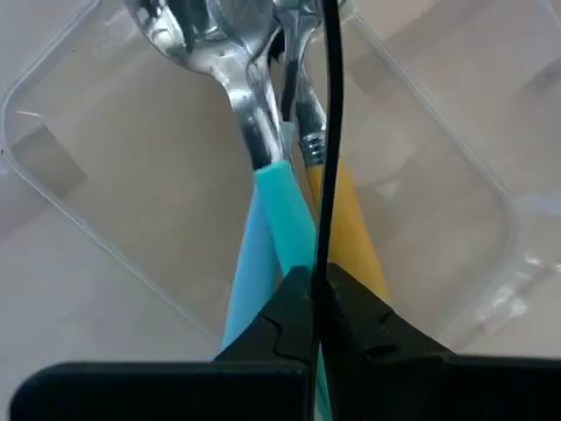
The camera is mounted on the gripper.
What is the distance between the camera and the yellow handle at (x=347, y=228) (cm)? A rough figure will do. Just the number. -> 12
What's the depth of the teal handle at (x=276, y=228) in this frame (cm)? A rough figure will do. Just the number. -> 11
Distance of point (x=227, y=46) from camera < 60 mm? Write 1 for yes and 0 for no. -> 0
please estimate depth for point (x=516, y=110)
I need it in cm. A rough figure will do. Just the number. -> 15
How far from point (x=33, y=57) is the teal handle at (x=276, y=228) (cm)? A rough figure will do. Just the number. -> 10
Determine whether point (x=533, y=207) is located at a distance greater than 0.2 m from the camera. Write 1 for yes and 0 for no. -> 0
